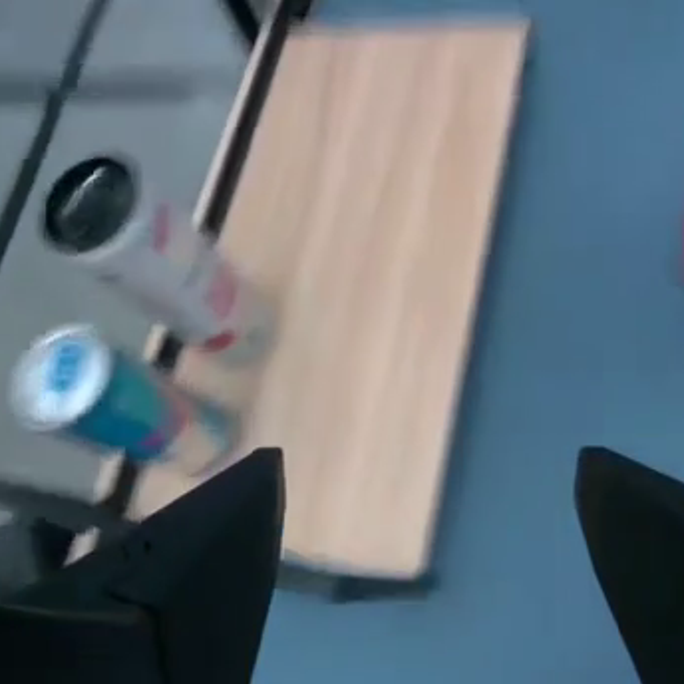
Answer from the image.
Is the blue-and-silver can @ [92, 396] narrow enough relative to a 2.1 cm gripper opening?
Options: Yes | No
No
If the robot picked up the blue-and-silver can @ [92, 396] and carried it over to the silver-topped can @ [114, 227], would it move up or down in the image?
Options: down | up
up
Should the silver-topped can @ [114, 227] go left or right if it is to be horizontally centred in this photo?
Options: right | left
right
